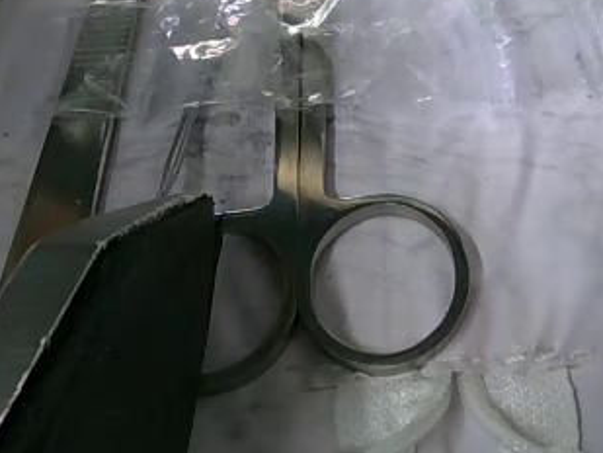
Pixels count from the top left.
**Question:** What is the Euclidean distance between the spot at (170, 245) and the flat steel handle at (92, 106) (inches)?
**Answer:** ~1.9 in.

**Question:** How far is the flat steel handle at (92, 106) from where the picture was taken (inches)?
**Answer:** ~4.9 in.

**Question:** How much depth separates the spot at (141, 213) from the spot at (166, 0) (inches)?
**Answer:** ~2.2 in.

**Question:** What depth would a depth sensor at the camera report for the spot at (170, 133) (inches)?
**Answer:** ~4.7 in.

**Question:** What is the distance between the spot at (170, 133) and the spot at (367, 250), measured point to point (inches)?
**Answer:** ~1.4 in.

